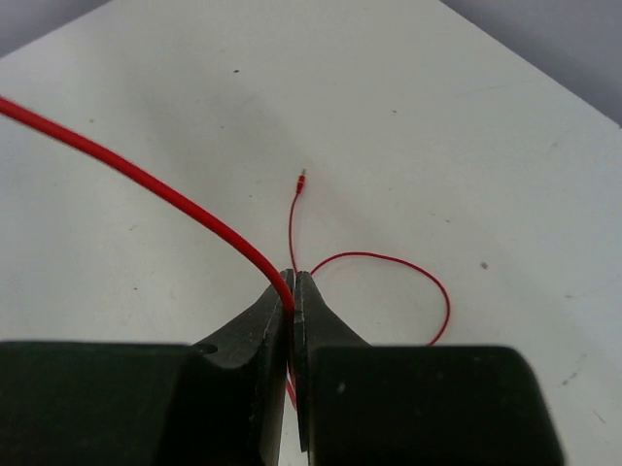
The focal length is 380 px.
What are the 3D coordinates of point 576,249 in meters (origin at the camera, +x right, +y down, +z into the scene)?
(0.244, 0.010, 0.346)

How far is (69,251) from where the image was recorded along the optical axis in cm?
44.7

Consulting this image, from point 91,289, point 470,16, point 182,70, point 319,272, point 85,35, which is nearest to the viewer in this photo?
point 319,272

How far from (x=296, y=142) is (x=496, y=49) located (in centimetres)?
27.3

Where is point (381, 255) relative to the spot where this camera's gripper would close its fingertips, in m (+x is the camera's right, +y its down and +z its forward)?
(0.075, 0.000, 0.226)

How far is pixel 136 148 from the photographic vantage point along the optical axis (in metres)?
0.50

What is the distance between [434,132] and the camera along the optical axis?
1.408 feet

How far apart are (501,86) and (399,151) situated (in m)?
0.15

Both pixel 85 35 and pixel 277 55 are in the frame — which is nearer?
pixel 277 55

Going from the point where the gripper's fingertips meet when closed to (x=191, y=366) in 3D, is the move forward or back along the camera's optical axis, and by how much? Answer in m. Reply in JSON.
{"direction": "back", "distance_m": 0.115}

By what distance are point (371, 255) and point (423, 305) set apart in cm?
6.8

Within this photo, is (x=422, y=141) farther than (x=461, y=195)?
Yes

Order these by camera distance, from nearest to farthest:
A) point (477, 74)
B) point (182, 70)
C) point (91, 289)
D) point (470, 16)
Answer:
point (91, 289)
point (477, 74)
point (470, 16)
point (182, 70)

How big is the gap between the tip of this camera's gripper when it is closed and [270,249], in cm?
25.5

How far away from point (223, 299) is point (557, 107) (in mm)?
417

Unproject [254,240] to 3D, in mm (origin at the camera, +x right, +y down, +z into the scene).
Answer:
(-61, 2, 410)

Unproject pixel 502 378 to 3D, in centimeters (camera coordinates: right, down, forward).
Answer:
(1.6, 1.2, 3.2)

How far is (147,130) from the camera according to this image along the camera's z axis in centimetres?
51.1

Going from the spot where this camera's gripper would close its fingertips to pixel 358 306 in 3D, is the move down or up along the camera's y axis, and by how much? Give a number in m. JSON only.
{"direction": "down", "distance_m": 0.047}

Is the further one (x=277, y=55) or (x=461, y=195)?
(x=277, y=55)

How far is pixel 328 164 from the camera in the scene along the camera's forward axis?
1.430 feet

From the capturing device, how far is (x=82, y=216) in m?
0.47

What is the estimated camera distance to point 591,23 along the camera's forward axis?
37.7cm

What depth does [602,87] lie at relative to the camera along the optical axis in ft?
1.31

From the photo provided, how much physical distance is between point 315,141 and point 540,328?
0.30 metres

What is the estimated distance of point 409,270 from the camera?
0.37 m

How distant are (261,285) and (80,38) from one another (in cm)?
57.0
